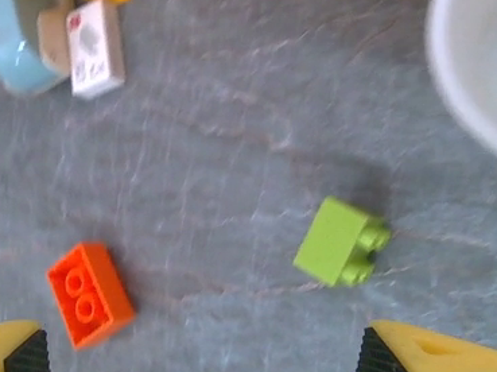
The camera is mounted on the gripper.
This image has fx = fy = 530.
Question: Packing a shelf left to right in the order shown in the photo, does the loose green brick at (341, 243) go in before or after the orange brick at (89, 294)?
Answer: after

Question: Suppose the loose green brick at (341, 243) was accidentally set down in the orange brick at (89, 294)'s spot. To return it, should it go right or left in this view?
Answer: right

